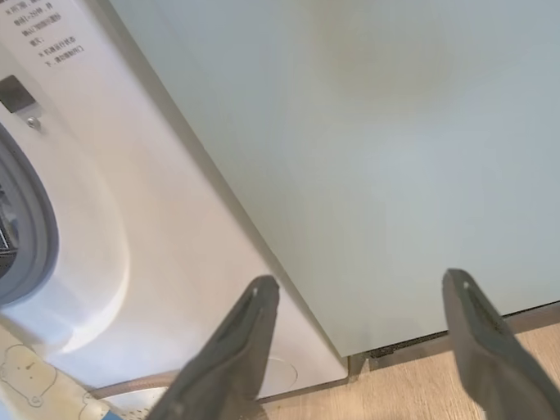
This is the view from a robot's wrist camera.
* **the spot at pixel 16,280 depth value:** 46.0 cm.
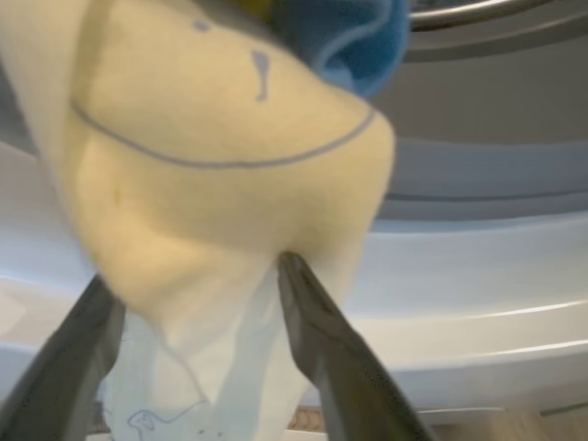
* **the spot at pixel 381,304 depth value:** 16.0 cm.
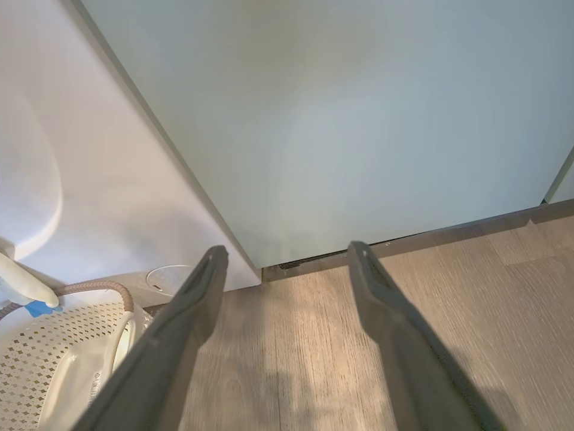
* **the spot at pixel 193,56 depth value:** 21.1 cm.
